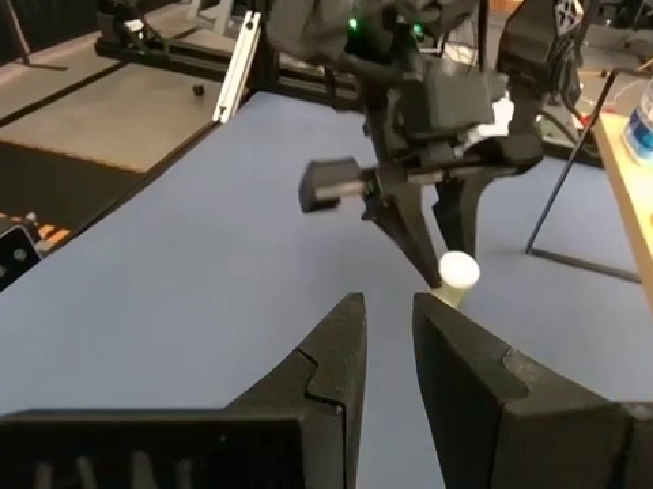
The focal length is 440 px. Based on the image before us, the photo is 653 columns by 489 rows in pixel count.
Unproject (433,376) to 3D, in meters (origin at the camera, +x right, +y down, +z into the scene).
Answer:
(0.021, 0.026, 0.087)

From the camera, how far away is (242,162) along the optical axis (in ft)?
1.64

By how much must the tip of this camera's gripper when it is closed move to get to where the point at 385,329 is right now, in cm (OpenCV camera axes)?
(2.8, 4.7, 22.8)

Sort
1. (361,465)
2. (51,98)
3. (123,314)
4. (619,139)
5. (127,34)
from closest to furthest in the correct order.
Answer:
1. (361,465)
2. (619,139)
3. (123,314)
4. (127,34)
5. (51,98)

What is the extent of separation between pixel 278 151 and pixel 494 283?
0.28 m

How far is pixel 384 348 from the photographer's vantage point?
0.32m

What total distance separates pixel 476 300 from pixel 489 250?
0.07m

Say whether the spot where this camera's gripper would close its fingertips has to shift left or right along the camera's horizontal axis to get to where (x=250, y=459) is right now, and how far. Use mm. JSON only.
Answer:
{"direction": "left", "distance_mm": 24}

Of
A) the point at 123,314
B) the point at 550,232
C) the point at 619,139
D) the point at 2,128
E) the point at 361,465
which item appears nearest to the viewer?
the point at 361,465

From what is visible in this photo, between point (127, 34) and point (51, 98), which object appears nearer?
point (127, 34)

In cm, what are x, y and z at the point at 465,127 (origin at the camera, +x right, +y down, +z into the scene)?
(8.8, -7.4, 27.2)

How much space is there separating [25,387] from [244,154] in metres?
0.31

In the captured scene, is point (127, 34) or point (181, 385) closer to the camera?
point (181, 385)

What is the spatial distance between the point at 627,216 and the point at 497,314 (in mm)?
147

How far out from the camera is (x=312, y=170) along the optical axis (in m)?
0.28

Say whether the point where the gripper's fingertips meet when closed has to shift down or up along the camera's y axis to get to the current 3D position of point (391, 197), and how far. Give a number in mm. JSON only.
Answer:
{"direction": "up", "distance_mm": 49}

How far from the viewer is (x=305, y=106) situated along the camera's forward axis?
0.62m

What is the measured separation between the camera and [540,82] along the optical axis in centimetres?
52.0

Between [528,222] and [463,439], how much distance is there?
43.1 cm

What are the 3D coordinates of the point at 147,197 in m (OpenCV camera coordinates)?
(-0.171, -0.045, 0.435)

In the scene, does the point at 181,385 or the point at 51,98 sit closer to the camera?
the point at 181,385

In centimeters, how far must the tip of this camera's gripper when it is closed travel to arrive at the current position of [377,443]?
19.2

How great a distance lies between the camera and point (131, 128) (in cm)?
221.5

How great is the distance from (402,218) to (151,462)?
10.86 inches

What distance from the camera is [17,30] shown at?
106.40 inches

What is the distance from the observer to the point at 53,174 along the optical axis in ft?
6.15

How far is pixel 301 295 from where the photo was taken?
1.167 feet
